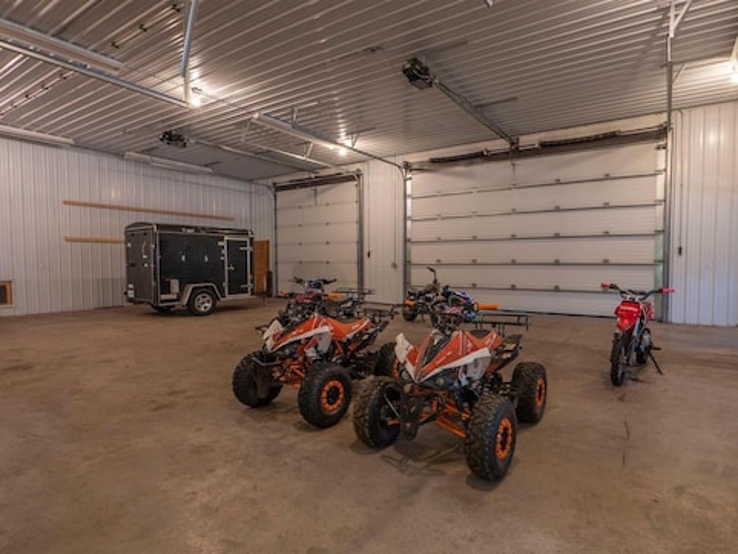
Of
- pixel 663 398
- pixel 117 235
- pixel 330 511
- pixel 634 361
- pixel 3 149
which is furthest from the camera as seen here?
pixel 117 235

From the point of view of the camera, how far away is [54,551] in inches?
76.5

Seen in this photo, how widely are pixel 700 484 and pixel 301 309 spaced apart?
3308 millimetres

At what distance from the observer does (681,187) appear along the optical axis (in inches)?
299

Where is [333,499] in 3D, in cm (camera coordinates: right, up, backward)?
(-18, -120, -224)

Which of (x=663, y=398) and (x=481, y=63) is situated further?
(x=481, y=63)

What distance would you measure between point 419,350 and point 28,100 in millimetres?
9220

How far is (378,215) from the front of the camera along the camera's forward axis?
1191 cm

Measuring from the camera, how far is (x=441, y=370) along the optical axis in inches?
101

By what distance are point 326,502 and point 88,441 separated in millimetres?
2031

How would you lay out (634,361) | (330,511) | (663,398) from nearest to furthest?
(330,511) → (663,398) → (634,361)

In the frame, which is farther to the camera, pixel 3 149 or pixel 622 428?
pixel 3 149

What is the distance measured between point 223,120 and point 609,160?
27.1ft

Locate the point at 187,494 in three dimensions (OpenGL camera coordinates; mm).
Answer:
(-994, -1211, -2373)

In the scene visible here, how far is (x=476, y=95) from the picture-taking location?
7299 millimetres

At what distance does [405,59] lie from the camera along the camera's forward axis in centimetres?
608

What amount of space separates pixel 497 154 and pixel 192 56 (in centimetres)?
668

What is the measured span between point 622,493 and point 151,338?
23.1 ft

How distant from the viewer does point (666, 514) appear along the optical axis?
6.41 ft

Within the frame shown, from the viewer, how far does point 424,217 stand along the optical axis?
35.9 ft

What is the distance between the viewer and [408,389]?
9.00 ft

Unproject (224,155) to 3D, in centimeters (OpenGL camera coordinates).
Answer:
(-395, 337, -1178)

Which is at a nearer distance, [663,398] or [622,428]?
[622,428]
